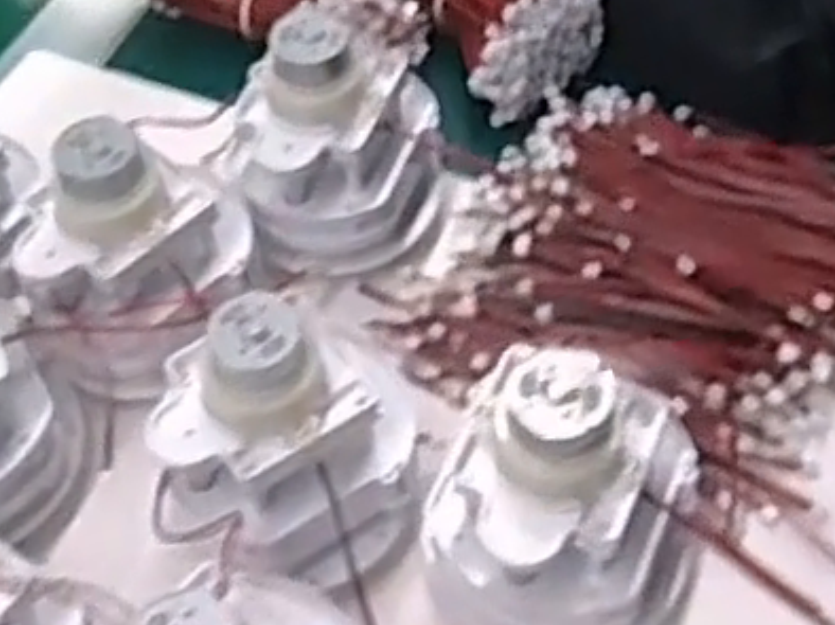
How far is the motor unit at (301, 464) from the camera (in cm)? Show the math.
Opposite edges: (284, 295), (284, 576)
Real size ≈ 7.4 cm
Size in pixels = 576 - 295 = 281 px
Focal length ≈ 1360 px
Distance from the camera = focal length · real size / size in pixels = 1360 · 7.4 / 281 = 35.8 cm
